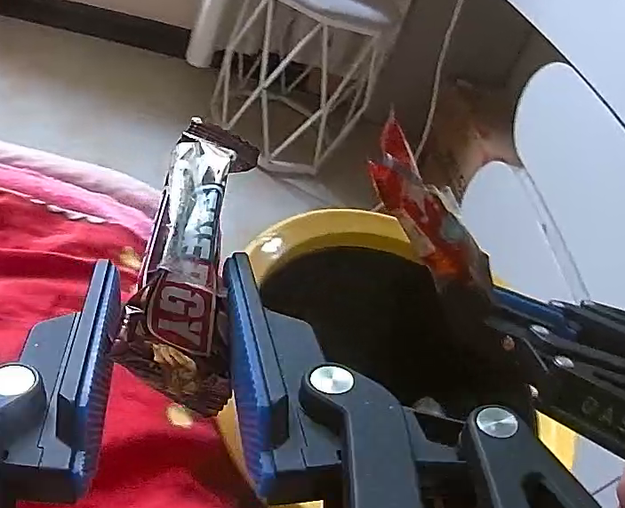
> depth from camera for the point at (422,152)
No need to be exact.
138 cm
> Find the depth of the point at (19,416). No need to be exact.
7 cm
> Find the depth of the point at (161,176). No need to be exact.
114 cm
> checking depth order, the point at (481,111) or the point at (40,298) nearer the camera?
the point at (40,298)
